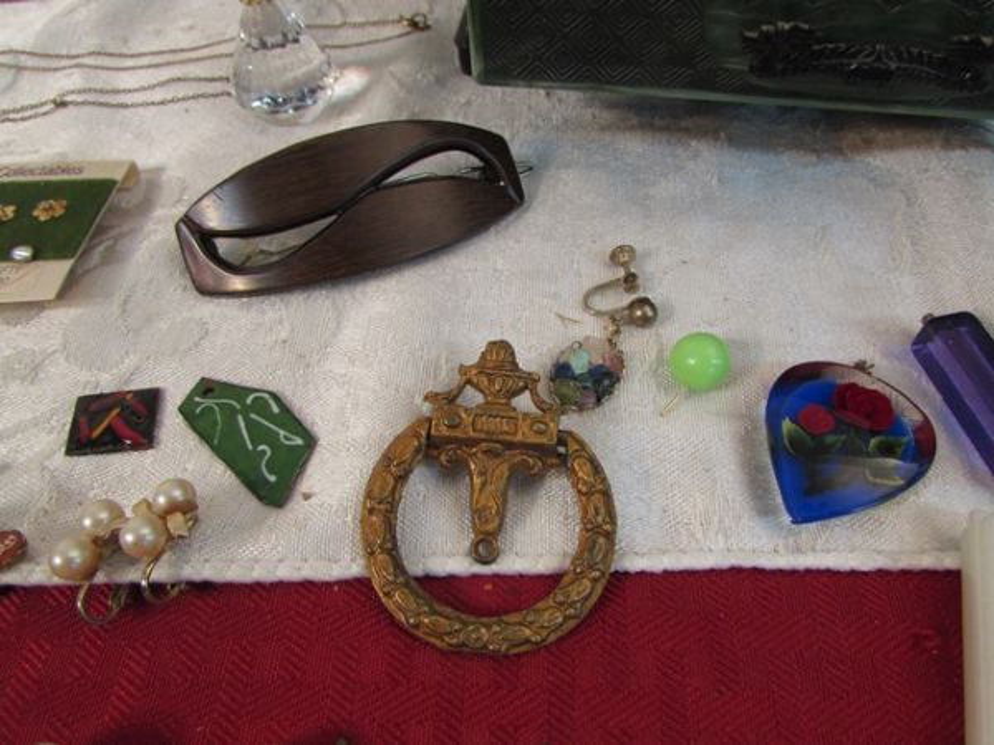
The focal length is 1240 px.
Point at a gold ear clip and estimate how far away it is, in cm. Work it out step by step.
Pixel: (128, 540)
Opposite edges: (77, 595), (194, 490)
Size in pixels = √((194 − 77)² + (595 − 490)²) = 157 px
Physical size ≈ 3.7 cm
Depth = focal length × physical size / size in pixels = 1240 × 3.7 / 157 = 29.2 cm
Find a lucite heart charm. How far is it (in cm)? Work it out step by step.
Pixel: (844, 441)
Opposite edges: (766, 422), (931, 461)
Size in pixels = √((931 − 766)² + (461 − 422)²) = 170 px
Physical size ≈ 4.2 cm
Depth = focal length × physical size / size in pixels = 1240 × 4.2 / 170 = 30.6 cm
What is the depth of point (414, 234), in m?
0.36
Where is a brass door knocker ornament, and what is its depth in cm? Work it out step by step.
Pixel: (491, 477)
Opposite edges: (491, 341), (491, 653)
Size in pixels = 653 − 341 = 312 px
Physical size ≈ 7.5 cm
Depth = focal length × physical size / size in pixels = 1240 × 7.5 / 312 = 29.8 cm
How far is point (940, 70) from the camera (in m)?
0.34
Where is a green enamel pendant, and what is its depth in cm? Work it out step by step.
Pixel: (250, 436)
Opposite edges: (196, 384), (295, 477)
Size in pixels = √((295 − 196)² + (477 − 384)²) = 136 px
Physical size ≈ 3.5 cm
Depth = focal length × physical size / size in pixels = 1240 × 3.5 / 136 = 31.9 cm
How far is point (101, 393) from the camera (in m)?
0.33
